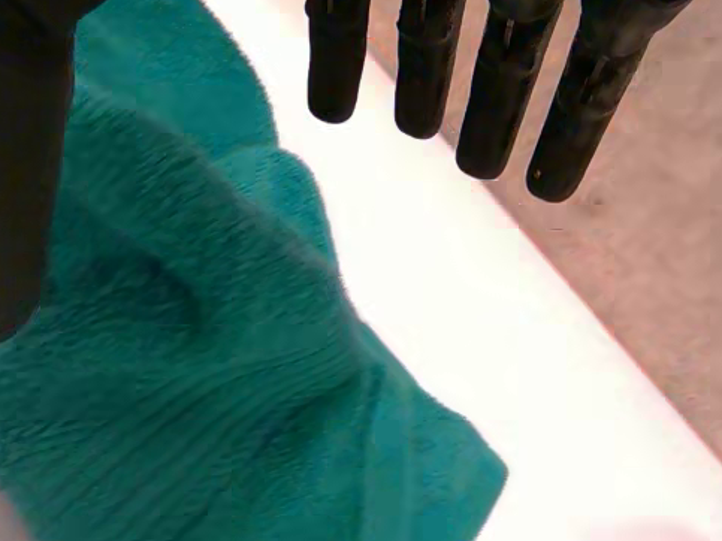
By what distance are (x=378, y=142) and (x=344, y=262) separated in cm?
21.4

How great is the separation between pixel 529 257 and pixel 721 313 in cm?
18.7

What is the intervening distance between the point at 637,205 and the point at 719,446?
10.05 inches

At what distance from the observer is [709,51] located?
22.52 inches

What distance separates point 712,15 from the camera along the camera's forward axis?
1.862 feet

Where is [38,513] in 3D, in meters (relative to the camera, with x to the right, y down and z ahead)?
(-0.085, 0.064, 0.147)

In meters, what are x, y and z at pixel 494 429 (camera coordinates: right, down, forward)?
(0.074, 0.089, 0.330)

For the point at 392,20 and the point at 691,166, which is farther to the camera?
the point at 392,20

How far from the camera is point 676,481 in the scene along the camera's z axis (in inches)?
18.68

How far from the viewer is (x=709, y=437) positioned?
60.7 cm

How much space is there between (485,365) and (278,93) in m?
0.246

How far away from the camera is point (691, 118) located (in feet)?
1.920

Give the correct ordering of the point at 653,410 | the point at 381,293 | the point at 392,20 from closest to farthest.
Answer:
the point at 381,293
the point at 653,410
the point at 392,20

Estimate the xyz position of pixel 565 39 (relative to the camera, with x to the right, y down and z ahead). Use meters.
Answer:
(0.210, -0.238, 0.630)

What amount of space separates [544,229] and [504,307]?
0.229 m

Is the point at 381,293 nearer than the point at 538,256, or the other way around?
the point at 381,293

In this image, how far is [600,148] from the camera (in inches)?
24.69

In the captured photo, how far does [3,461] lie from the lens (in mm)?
149

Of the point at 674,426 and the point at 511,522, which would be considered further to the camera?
the point at 674,426

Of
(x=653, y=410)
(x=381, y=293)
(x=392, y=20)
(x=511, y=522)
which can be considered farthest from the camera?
(x=392, y=20)

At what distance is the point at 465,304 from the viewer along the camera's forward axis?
420mm

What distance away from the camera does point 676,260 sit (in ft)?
1.985

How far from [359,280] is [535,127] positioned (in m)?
0.402
